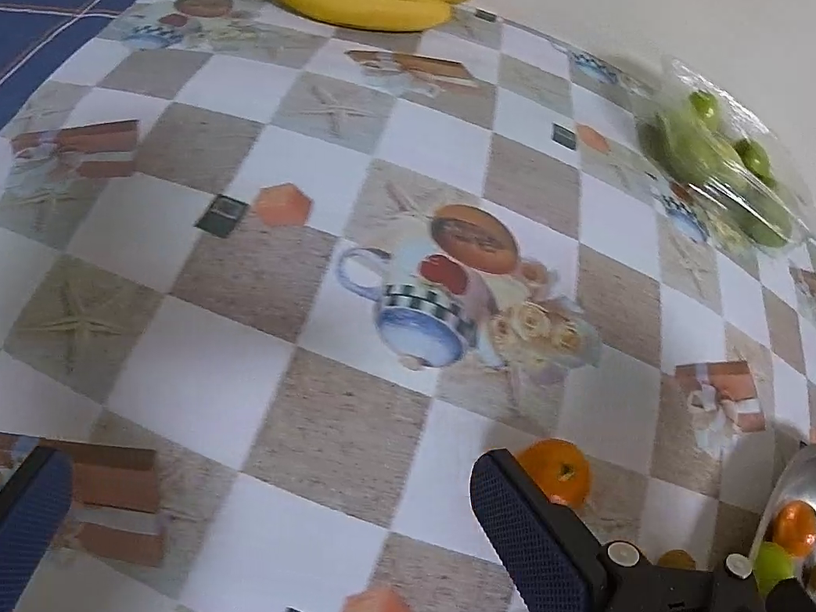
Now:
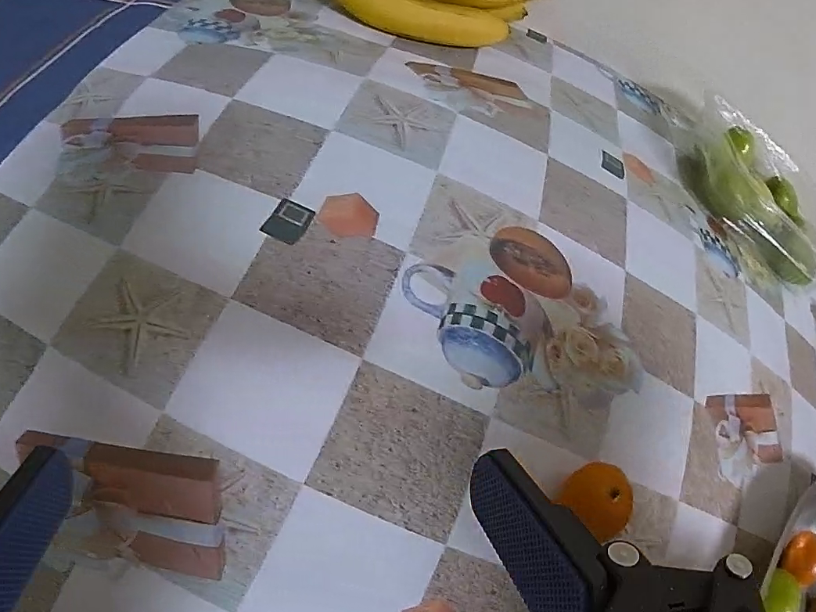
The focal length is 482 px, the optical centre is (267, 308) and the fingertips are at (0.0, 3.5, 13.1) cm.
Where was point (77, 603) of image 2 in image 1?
[34, 595]
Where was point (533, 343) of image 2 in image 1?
[476, 321]
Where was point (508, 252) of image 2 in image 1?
[449, 230]
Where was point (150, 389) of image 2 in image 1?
[92, 385]
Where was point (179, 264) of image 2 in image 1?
[119, 264]
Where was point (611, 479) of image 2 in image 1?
[565, 456]
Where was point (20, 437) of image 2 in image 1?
out of view
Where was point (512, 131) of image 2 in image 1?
[455, 110]
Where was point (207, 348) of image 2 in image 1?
[145, 343]
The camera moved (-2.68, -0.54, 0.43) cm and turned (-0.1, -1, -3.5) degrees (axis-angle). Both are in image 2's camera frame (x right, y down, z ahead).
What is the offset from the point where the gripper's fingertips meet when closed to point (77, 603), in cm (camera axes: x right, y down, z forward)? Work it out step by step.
Match in image 1: (34, 595)
Lens distortion: too large to triangulate
Depth ≈ 16.0 cm
Right of the camera ≈ -7.8 cm
Down from the camera ≈ 12.1 cm
From the fingertips = (right, down, depth) − fingertips = (-7.8, 12.1, 16.0) − (0.0, 3.5, 13.1) = (-7.8, 8.6, 2.9) cm
Would the fingertips close on that exact spot? no
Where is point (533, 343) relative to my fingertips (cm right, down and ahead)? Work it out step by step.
Match in image 1: (476, 321)
Lens distortion: too large to triangulate
Depth ≈ 21.1 cm
Right of the camera ≈ 13.1 cm
Down from the camera ≈ 1.8 cm
From the fingertips = (right, down, depth) − fingertips = (13.1, 1.8, 21.1) − (0.0, 3.5, 13.1) = (13.1, -1.7, 8.0) cm
Would the fingertips close on that exact spot? no
